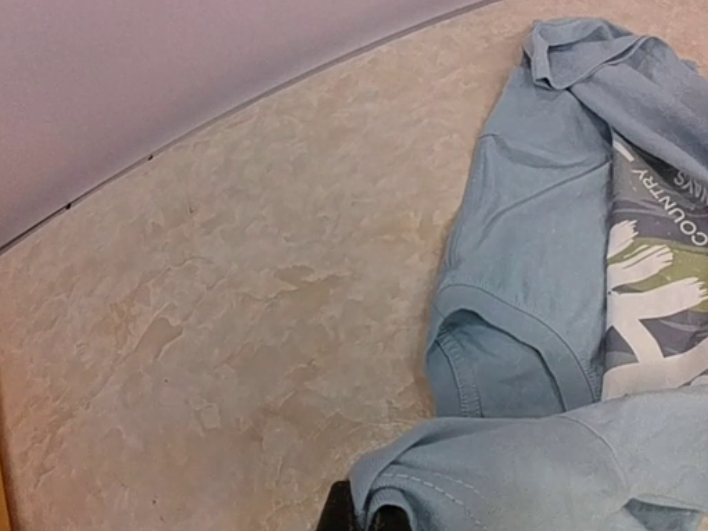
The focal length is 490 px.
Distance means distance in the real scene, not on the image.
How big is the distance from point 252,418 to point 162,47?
0.330 m

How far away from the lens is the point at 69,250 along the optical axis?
0.405m

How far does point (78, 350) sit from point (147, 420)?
9.7 cm

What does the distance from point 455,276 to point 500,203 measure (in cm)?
7.1

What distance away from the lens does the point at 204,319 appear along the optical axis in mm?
338

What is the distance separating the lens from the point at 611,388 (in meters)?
0.253

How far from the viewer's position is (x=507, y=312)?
0.293m

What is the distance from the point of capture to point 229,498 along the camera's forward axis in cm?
27.0

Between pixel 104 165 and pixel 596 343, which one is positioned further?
pixel 104 165

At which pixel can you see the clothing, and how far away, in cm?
[561,243], 31.1 cm

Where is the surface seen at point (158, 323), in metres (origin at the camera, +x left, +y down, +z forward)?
(0.145, 0.044, 0.344)

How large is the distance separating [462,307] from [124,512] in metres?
0.261

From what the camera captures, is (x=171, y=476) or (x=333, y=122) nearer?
(x=171, y=476)

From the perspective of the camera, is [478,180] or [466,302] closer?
[466,302]

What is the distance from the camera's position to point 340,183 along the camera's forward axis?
0.375 metres

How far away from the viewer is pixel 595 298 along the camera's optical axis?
28.7cm

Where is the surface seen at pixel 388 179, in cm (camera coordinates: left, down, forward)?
(-2.6, -6.5, 36.8)

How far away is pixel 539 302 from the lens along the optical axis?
29.4 cm
